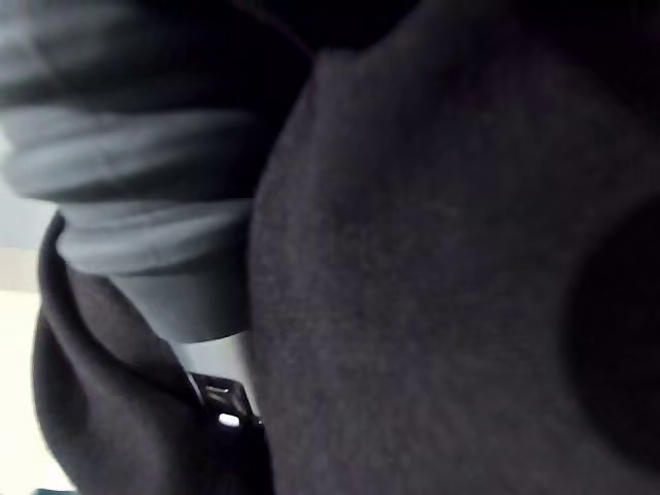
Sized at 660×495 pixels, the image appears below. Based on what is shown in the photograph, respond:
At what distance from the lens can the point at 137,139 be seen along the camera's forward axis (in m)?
0.06

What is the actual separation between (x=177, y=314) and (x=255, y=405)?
34mm

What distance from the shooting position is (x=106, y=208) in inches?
2.58

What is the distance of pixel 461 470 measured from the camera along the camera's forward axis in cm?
5.2

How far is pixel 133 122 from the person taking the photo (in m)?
0.06

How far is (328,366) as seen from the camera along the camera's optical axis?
0.06 meters

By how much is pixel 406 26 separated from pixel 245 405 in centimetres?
8.8

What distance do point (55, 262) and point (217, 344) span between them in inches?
2.09

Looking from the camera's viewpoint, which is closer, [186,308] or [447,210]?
[447,210]

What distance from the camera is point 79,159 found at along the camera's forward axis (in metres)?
0.07

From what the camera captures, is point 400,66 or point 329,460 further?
point 329,460

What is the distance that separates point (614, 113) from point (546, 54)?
1.5 centimetres

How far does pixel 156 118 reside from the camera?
6.3 centimetres

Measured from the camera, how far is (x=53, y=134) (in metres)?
0.06

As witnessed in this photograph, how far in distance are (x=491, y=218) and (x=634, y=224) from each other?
0.02 m

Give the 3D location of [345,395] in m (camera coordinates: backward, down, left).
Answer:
(-0.061, 0.027, -0.005)

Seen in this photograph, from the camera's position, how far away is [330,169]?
2.02 inches

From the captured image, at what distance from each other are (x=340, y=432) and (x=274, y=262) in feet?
0.12

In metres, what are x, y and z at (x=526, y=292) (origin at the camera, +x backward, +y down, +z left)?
(-0.053, 0.005, -0.035)

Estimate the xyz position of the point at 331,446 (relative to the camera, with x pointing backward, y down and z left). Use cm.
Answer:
(-6.5, 3.9, -0.2)
